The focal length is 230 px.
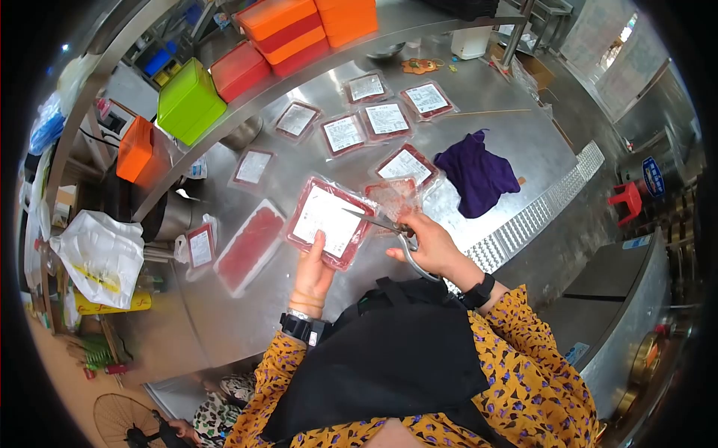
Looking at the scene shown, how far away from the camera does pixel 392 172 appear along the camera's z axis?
58.6 cm

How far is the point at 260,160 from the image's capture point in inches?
25.38

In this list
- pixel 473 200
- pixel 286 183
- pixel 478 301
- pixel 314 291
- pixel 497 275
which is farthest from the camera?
pixel 497 275

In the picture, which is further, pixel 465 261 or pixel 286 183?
pixel 286 183

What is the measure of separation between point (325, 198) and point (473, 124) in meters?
0.528

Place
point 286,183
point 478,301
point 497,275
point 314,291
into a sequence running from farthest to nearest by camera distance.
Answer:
point 497,275 → point 286,183 → point 314,291 → point 478,301

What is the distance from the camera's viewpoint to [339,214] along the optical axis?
0.399 metres

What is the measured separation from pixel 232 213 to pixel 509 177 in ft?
2.775

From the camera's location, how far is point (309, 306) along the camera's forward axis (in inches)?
15.04

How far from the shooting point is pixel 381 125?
59.9cm

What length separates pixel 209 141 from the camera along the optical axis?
37.3cm

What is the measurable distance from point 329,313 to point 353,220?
0.293 m

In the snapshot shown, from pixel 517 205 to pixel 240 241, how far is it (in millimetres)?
794

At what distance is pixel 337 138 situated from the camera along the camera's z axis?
2.023 feet

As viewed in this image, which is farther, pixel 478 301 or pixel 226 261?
pixel 226 261

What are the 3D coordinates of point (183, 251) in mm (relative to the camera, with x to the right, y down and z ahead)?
(-639, 89, 624)

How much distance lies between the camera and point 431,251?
370mm

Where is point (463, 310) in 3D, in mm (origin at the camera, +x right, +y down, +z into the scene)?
(178, 150, 363)

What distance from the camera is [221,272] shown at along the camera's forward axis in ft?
1.924

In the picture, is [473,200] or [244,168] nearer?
[473,200]

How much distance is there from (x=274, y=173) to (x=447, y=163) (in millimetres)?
493

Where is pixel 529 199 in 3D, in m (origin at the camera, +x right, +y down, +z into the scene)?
(0.492, -0.081, 0.546)

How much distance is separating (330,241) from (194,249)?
0.555 meters
